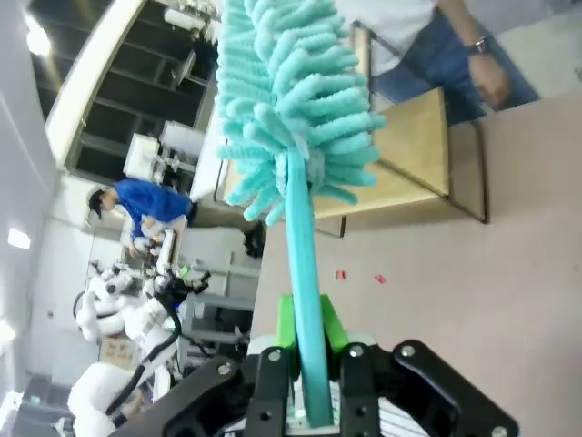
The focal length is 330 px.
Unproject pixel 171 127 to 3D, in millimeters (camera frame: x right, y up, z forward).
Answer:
(-1804, 1449, 4542)

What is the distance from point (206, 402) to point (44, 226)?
6.129 metres

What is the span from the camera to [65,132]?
14.559 ft

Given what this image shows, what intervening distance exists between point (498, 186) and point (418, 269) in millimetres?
232

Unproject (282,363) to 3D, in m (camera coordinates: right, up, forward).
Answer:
(-0.003, -0.047, 0.105)

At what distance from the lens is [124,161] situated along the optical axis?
5.375 meters

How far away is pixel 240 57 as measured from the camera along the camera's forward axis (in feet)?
0.522

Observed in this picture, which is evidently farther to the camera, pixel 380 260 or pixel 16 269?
pixel 16 269

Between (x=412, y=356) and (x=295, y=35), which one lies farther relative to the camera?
(x=295, y=35)

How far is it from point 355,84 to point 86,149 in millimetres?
6172

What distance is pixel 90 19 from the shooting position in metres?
4.503

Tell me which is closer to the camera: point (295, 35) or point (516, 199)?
point (295, 35)

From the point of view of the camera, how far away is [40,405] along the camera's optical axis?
3369mm

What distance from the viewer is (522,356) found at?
40.7 centimetres

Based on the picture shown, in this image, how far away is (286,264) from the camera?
103.2 centimetres

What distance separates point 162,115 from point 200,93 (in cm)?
93.1

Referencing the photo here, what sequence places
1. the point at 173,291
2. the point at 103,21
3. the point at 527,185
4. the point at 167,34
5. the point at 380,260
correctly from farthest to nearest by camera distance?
the point at 167,34 → the point at 103,21 → the point at 173,291 → the point at 380,260 → the point at 527,185

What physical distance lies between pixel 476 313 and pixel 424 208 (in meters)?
0.250

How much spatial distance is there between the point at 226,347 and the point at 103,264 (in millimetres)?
4126

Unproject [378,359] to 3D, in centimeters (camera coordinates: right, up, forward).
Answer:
(3.0, -4.6, 10.4)

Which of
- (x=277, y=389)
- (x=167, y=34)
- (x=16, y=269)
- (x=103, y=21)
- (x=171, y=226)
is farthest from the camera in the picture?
(x=167, y=34)

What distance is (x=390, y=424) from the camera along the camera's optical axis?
71.5cm

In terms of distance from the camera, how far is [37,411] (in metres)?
3.124
